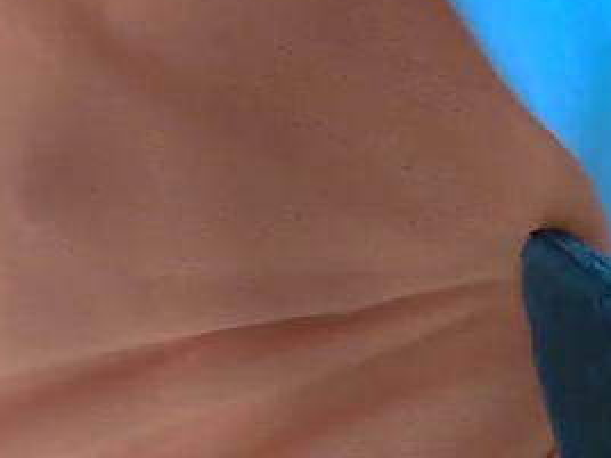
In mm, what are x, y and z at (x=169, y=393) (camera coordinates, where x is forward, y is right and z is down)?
(174, -24, 28)

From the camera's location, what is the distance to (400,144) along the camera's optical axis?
155 millimetres

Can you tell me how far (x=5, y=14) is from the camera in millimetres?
163

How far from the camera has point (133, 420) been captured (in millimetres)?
177

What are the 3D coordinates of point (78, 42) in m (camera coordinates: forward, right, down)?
(0.161, -0.038, -0.031)

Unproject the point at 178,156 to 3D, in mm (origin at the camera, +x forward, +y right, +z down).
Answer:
(163, -21, -12)

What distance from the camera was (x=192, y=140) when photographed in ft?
0.530

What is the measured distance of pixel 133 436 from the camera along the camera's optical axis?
0.178 meters

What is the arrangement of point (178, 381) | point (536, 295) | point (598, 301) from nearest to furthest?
point (598, 301) < point (536, 295) < point (178, 381)

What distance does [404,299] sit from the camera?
0.161 m

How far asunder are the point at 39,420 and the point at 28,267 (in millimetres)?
29

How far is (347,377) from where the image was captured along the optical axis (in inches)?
6.54

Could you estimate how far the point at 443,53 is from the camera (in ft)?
0.495

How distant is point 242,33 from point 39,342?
6.6 centimetres

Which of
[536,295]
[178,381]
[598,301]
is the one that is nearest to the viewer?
[598,301]

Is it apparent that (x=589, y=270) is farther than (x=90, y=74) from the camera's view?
No

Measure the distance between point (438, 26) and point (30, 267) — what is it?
8.2 cm

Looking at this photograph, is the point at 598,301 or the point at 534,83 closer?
the point at 598,301

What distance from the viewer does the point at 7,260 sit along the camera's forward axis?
17.3 cm

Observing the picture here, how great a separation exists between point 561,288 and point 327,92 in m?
0.047

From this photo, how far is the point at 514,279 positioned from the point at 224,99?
54 millimetres
